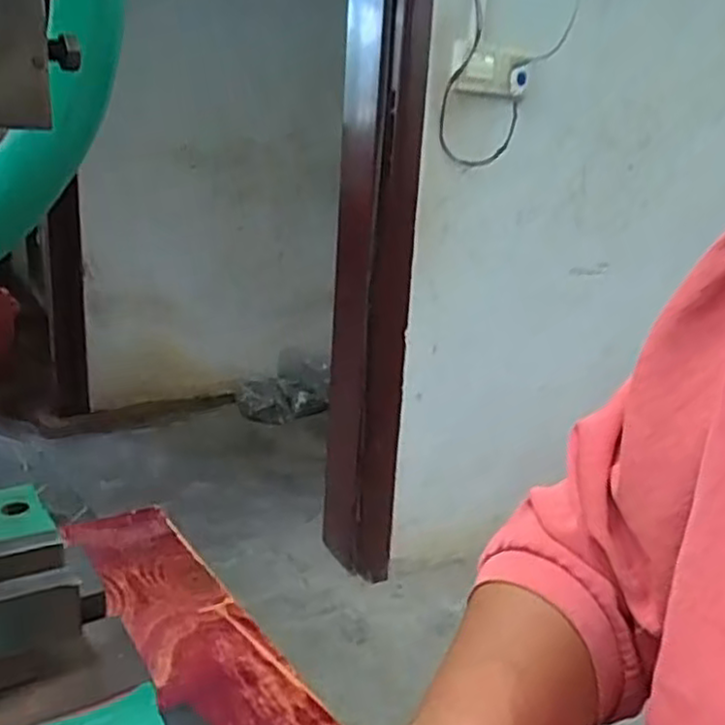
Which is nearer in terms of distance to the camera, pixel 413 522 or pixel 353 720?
pixel 353 720

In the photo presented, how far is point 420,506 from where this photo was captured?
1787mm

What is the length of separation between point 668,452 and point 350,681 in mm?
1329

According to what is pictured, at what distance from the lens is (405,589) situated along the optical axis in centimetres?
175.9

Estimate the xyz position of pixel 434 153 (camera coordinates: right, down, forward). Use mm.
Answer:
(141, -409, 1451)

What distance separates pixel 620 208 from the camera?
5.811 ft

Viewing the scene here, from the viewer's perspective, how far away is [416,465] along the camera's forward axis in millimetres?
1757

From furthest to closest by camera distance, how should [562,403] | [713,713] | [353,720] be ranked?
[562,403] > [353,720] > [713,713]

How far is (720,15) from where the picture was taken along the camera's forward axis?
1656 millimetres

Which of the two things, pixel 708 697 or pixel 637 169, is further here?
pixel 637 169

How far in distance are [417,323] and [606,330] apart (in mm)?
600

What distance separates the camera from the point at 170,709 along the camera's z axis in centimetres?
35.3

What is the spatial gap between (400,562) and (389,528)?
9.6 centimetres

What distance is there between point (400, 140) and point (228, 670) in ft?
3.951

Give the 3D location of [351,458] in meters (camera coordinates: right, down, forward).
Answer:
(-0.028, 0.240, 1.843)

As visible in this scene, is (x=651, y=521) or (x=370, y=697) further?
(x=370, y=697)

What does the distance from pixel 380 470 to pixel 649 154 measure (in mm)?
976

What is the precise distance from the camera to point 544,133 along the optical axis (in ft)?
5.046

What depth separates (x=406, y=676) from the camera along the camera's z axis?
4.881ft

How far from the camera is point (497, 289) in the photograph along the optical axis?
1703 millimetres

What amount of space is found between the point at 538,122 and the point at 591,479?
1327 millimetres

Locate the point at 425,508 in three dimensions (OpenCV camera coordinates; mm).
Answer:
(151, 353, 1795)

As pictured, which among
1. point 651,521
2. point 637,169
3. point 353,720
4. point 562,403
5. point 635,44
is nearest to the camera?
point 651,521
